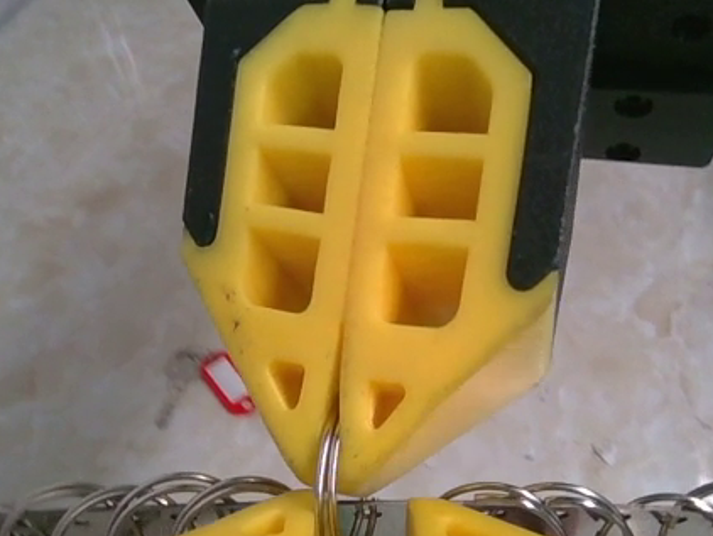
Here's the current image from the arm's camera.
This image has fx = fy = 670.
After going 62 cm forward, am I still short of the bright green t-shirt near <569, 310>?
Can't see any bright green t-shirt.
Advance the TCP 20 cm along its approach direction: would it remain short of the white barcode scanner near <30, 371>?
No white barcode scanner in view.
